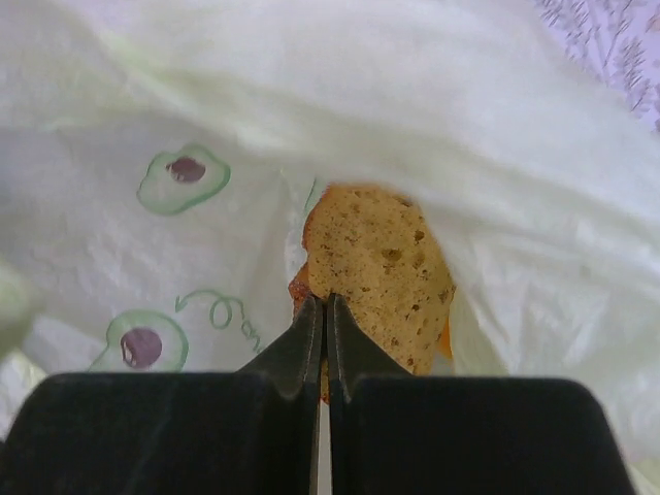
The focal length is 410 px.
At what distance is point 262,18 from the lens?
0.259 meters

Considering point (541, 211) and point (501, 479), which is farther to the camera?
point (541, 211)

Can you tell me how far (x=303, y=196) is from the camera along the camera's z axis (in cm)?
26.6

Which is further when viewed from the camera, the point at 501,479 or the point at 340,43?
the point at 340,43

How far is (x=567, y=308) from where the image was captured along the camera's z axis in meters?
0.279

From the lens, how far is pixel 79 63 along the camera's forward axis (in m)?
0.259

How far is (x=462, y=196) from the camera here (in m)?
0.271

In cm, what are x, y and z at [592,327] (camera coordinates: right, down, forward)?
(18.3, 5.3, 28.0)

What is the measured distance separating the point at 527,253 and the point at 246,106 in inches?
8.34

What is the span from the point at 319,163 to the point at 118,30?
15.5 centimetres

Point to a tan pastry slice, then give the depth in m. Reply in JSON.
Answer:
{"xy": [376, 273], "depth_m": 0.152}

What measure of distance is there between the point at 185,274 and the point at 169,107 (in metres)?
0.114

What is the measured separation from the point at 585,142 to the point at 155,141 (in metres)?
0.286

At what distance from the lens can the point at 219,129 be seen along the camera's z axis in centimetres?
26.4

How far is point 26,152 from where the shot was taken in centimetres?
26.3

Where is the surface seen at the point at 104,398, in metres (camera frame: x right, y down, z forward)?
(-0.018, 0.012, 0.033)

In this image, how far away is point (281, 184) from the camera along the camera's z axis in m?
0.267
